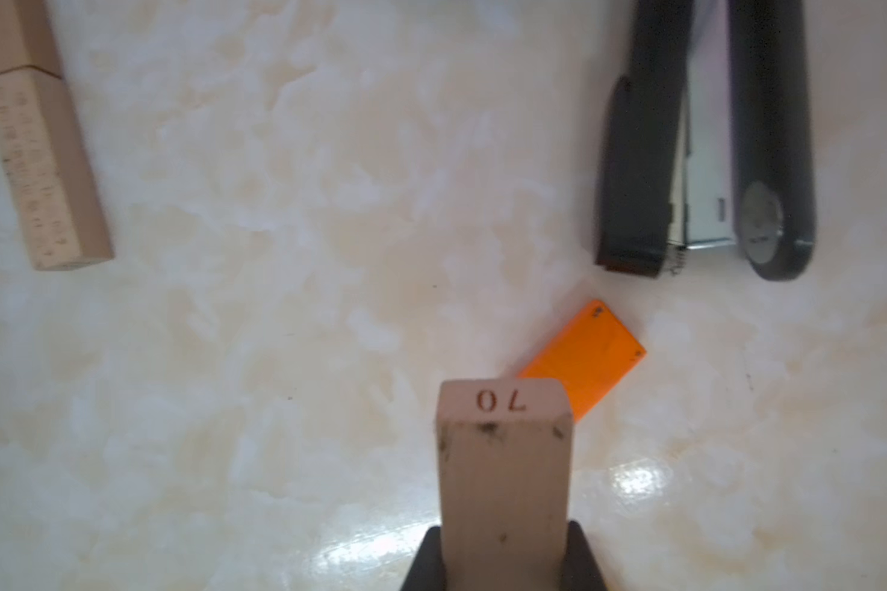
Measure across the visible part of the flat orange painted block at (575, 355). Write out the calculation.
Physical span ≈ 3.1 cm
Opposite edges: (555, 335), (610, 390)
Span in pixels = √((610 - 555)² + (390 - 335)²) = 78 px
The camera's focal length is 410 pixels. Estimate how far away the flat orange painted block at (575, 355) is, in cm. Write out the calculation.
Distance = focal length × physical span / span in pixels = 410 × 3.1 / 78 = 16.3 cm
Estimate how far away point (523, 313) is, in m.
0.179
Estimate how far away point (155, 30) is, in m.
0.176
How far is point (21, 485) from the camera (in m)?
0.203
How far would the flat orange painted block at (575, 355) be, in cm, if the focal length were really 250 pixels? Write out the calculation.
Distance = focal length × physical span / span in pixels = 250 × 3.1 / 78 = 9.9 cm
